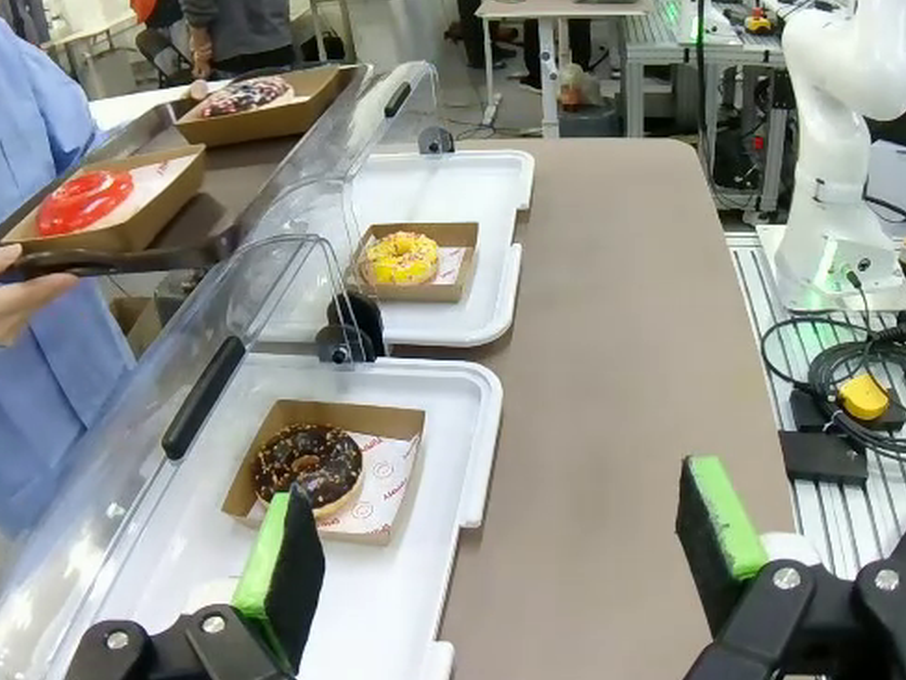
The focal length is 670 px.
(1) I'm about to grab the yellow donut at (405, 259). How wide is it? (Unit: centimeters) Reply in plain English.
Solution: The estimated width of the yellow donut at (405, 259) is 8.6 centimeters.
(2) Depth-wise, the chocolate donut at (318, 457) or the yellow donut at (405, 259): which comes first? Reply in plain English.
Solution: When the chocolate donut at (318, 457) and the yellow donut at (405, 259) are compared by distance to the camera, the closer is the chocolate donut.
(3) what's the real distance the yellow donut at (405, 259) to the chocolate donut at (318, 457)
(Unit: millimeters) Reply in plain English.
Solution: A string stretched from the yellow donut at (405, 259) to the chocolate donut at (318, 457) would measure 293 millimeters.
